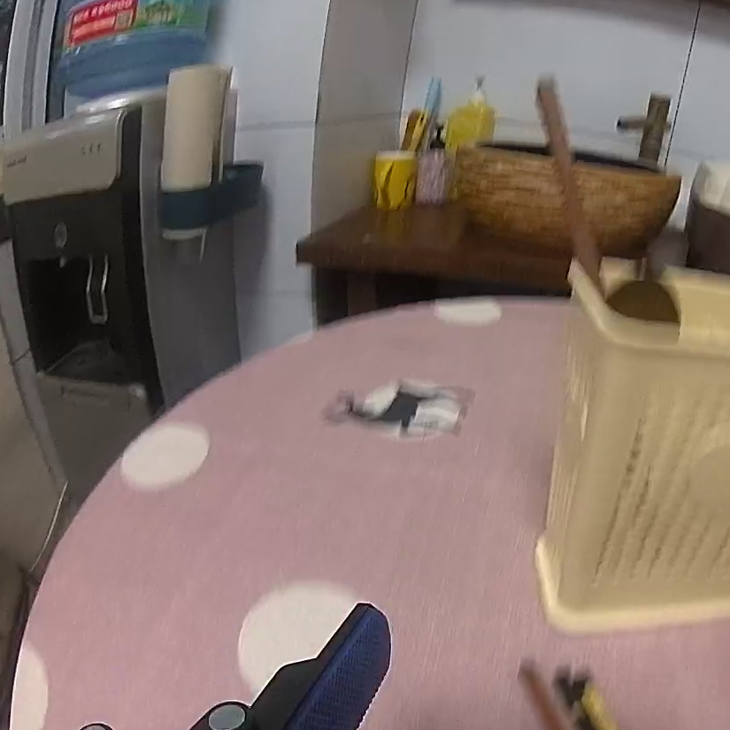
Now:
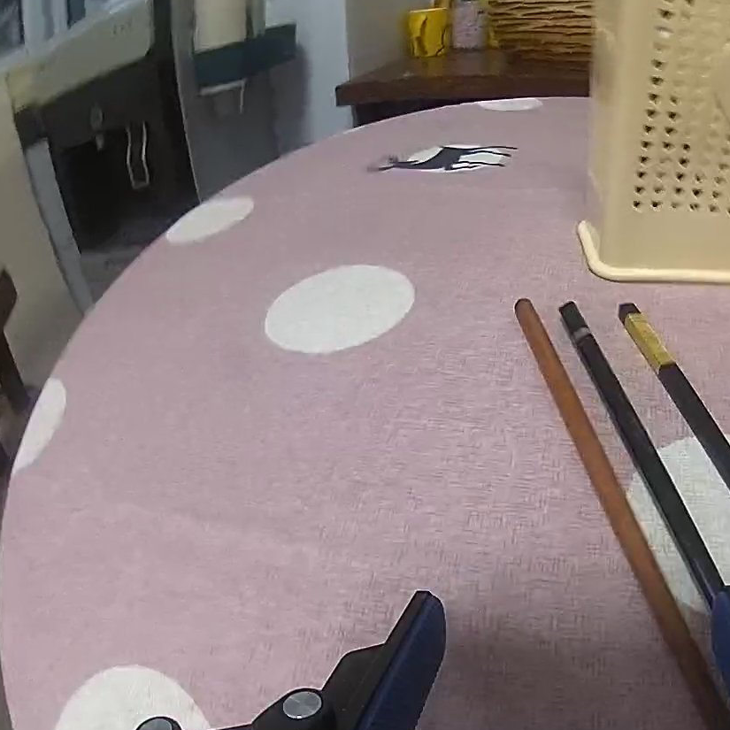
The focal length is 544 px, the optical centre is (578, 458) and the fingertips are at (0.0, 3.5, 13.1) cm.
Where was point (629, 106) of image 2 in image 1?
[599, 487]
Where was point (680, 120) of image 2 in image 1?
[649, 502]
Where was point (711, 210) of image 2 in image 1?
[670, 563]
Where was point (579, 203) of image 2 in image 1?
[537, 507]
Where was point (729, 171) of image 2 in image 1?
[692, 535]
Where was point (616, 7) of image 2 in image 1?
[596, 393]
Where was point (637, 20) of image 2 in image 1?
[618, 412]
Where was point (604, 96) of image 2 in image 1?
[572, 466]
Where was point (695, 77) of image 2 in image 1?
[669, 464]
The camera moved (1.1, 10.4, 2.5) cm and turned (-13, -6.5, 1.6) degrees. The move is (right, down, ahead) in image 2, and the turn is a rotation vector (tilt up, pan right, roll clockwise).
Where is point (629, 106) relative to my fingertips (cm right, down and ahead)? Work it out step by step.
In image 1: (599, 487)
Lens distortion: too large to triangulate
Depth by eye ≈ 17.9 cm
Right of the camera ≈ 2.0 cm
Down from the camera ≈ -13.7 cm
From the fingertips = (right, down, depth) - fingertips = (2.0, -13.7, 17.9) - (0.0, 3.5, 13.1) = (2.0, -17.2, 4.8) cm
Between the fingers? no
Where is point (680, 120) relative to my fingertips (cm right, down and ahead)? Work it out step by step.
In image 1: (649, 502)
Lens distortion: too large to triangulate
Depth by eye ≈ 18.4 cm
Right of the camera ≈ 4.1 cm
Down from the camera ≈ -13.5 cm
From the fingertips = (right, down, depth) - fingertips = (4.1, -13.5, 18.4) - (0.0, 3.5, 13.1) = (4.1, -17.0, 5.3) cm
Between the fingers? no
